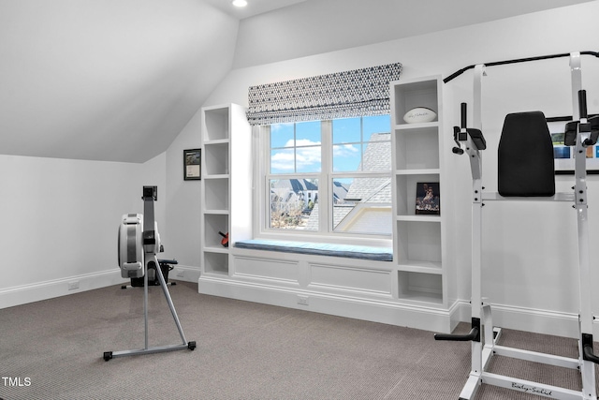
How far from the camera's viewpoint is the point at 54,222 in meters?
4.58

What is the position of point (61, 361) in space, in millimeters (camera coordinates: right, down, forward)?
(-1636, 1106, 2812)

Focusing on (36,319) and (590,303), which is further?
(36,319)

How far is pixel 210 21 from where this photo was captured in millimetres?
4375

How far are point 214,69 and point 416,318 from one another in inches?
142

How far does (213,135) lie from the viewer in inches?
195

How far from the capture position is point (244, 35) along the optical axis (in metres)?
4.81

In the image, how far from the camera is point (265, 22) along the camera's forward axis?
4562 mm

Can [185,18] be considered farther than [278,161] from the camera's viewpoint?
No

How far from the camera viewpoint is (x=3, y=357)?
2865 millimetres

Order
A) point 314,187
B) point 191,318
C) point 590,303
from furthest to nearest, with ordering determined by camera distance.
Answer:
1. point 314,187
2. point 191,318
3. point 590,303

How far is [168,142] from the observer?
559 centimetres

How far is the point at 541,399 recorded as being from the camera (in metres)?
2.29

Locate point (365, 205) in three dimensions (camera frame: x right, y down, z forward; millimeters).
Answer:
(698, 59, 4328)

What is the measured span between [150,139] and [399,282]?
357 cm

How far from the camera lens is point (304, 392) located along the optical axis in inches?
94.0

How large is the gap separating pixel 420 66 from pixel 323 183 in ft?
5.04

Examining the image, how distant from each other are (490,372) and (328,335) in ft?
3.95

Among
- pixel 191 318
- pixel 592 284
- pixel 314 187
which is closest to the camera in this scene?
pixel 592 284

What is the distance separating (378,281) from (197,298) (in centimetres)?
203

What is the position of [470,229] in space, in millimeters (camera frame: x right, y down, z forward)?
(1543, 270, 3697)

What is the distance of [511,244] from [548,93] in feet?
4.25

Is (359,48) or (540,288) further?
(359,48)
